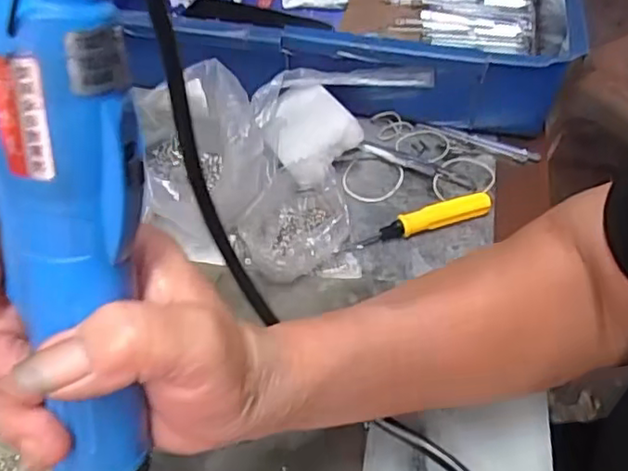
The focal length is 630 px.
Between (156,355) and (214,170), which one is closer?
(156,355)

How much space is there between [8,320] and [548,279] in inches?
8.43

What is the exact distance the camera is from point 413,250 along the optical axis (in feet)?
1.393

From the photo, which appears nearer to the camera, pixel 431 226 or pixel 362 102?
pixel 431 226

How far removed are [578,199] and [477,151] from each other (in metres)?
0.190

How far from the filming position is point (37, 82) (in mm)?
149

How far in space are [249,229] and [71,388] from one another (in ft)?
0.851

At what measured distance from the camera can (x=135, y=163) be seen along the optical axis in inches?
6.83

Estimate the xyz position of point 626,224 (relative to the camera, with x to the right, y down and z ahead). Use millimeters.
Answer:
(131, -4, 265)

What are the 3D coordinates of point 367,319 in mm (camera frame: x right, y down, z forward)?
(22, 35, 260)

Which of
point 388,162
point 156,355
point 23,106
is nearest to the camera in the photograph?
point 23,106

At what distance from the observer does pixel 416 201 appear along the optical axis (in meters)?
0.460

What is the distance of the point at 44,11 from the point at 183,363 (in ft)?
0.331

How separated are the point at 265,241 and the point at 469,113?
18.8cm

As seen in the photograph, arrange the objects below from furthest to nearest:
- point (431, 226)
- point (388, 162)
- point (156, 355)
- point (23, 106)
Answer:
1. point (388, 162)
2. point (431, 226)
3. point (156, 355)
4. point (23, 106)

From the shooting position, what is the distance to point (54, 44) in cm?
14.5

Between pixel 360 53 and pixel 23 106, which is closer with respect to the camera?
pixel 23 106

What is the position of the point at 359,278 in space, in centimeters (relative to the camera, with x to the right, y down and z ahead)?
(2.9, 2.8, 40.4)

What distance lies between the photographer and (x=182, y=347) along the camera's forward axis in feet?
0.602

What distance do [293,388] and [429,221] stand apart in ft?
0.728

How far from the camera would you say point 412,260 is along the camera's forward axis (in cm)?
42.0

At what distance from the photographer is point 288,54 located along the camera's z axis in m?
0.468

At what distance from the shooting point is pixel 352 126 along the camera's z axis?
45.2 centimetres
